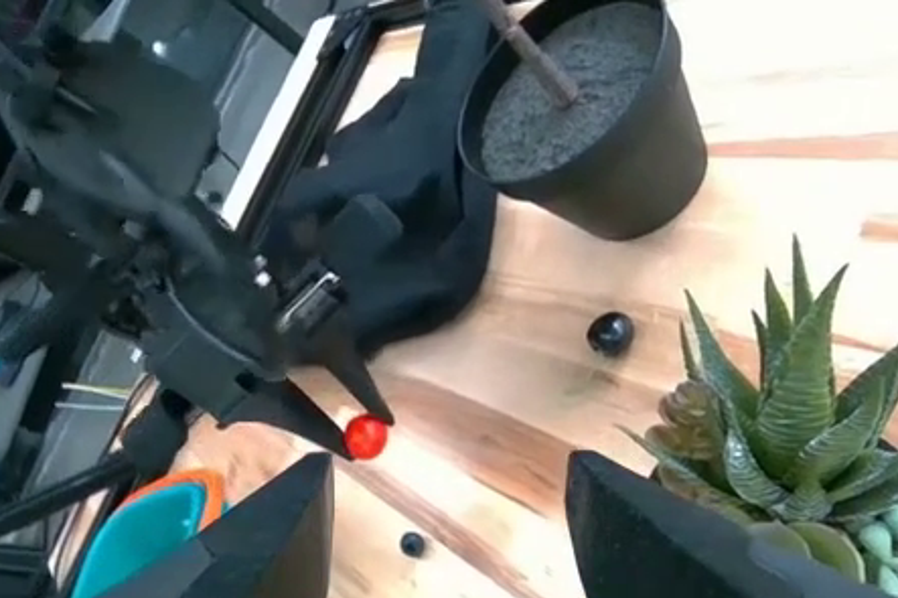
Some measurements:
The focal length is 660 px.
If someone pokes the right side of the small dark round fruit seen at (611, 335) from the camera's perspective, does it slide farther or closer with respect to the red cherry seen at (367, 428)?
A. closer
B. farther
A.
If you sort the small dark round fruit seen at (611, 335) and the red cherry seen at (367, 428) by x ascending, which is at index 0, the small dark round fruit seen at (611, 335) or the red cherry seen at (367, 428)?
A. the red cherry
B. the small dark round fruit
A.
